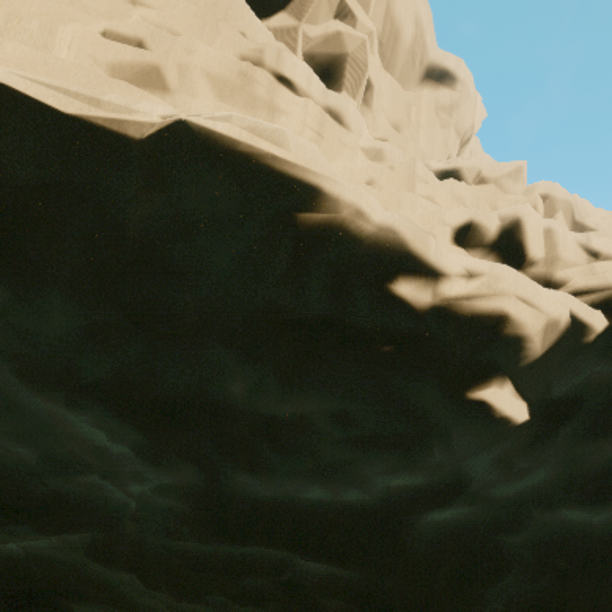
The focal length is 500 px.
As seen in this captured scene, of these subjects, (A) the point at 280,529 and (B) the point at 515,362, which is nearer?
(B) the point at 515,362

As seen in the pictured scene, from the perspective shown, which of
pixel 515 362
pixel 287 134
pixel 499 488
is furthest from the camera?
pixel 499 488

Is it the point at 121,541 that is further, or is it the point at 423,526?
the point at 121,541

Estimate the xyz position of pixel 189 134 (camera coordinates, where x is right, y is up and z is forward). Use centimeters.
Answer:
(-120, 169, 535)

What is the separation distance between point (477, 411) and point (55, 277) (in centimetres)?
571

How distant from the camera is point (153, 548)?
33.2ft

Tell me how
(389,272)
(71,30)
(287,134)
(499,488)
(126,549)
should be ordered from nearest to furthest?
1. (287,134)
2. (389,272)
3. (71,30)
4. (499,488)
5. (126,549)

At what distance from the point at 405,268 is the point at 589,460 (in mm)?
5858

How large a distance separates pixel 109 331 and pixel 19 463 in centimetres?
499

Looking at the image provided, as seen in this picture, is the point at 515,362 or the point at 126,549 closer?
the point at 515,362

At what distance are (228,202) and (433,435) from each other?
4327 millimetres

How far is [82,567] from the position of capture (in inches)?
491

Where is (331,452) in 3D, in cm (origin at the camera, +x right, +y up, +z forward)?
(39, -234, 776)

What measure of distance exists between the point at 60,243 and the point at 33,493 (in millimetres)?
6537

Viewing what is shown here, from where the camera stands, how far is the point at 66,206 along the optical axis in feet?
18.5

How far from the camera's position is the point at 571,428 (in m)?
8.59

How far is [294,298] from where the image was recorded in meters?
6.43

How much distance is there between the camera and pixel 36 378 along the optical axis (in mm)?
6983

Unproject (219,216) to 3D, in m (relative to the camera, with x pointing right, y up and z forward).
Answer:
(-1.00, 0.97, 5.88)

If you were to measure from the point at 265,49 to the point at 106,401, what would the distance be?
24.3 feet

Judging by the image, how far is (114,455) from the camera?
28.7 ft

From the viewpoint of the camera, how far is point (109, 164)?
18.1 ft

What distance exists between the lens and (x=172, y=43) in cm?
924
